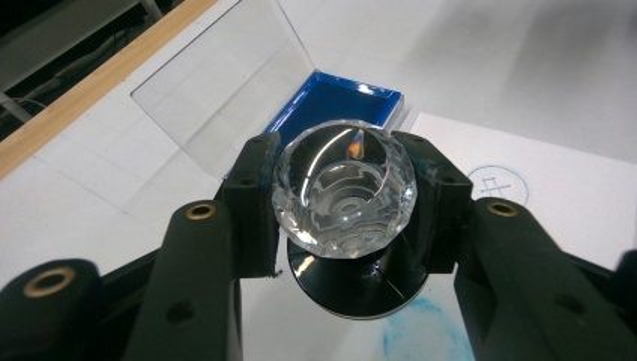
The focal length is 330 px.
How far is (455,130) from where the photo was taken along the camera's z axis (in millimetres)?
255

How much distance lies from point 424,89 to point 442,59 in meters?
0.044

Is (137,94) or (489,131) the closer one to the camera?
(137,94)

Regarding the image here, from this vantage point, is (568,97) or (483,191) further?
(568,97)

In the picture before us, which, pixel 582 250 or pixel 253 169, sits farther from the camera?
pixel 582 250

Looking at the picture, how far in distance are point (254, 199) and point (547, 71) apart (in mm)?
302

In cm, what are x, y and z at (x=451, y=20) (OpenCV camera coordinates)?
(13.7, -16.6, 33.5)

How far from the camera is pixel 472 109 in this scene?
10.43 inches

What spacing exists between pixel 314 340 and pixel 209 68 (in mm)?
193

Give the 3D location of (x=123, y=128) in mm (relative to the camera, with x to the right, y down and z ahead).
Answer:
(-196, -53, 325)

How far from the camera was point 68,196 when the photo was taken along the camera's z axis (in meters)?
0.285

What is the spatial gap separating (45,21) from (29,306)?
1.774 m

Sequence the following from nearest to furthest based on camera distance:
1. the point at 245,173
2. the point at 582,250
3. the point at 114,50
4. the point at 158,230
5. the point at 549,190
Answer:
the point at 245,173
the point at 582,250
the point at 549,190
the point at 158,230
the point at 114,50

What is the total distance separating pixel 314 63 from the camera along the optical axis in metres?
0.332

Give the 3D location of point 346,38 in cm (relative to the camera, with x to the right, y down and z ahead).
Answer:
(2.9, -15.3, 34.8)

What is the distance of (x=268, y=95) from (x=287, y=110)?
2.5 cm

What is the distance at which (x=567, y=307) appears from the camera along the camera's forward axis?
55mm

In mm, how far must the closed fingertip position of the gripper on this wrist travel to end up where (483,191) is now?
157

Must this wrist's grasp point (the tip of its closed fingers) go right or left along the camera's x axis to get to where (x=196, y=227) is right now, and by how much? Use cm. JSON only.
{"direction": "left", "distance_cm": 3.2}

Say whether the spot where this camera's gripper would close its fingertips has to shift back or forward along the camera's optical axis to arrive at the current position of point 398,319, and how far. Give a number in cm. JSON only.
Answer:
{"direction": "forward", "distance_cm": 7.9}

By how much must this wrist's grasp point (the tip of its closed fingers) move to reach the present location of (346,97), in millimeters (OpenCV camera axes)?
(18, -66, 169)

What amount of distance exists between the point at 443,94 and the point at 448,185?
0.227 m

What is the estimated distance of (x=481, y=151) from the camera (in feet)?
0.790

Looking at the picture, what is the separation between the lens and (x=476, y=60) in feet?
0.968

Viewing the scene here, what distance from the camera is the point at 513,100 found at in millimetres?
263

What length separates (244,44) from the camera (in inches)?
9.80

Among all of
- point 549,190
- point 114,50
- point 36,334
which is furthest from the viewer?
point 114,50
